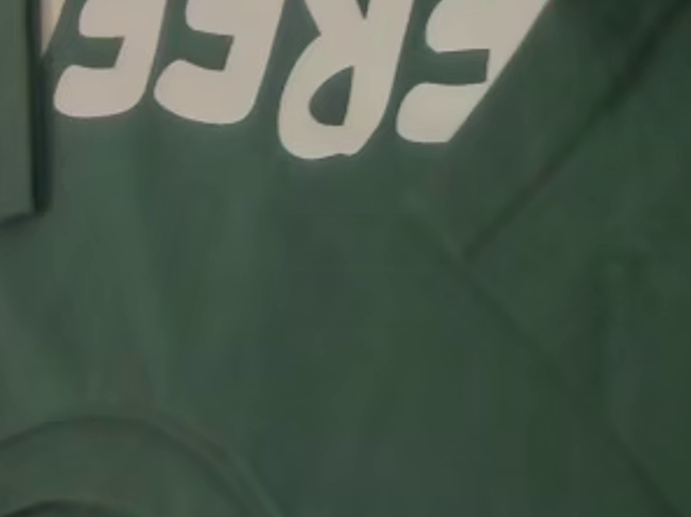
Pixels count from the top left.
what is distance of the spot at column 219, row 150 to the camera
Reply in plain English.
From the viewpoint of this photo, the spot at column 219, row 150 is 13.1in away.
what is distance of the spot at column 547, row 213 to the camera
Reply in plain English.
From the viewpoint of this photo, the spot at column 547, row 213 is 10.5in away.
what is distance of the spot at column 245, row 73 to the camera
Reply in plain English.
From the viewpoint of this photo, the spot at column 245, row 73 is 13.1in away.
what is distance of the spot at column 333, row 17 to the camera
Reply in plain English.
From the viewpoint of this photo, the spot at column 333, row 17 is 12.5in away.
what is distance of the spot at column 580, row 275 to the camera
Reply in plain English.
From the viewpoint of this photo, the spot at column 580, row 275 is 10.2in away.
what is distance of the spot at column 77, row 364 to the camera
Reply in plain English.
From the viewpoint of this photo, the spot at column 77, row 364 is 13.6in away.
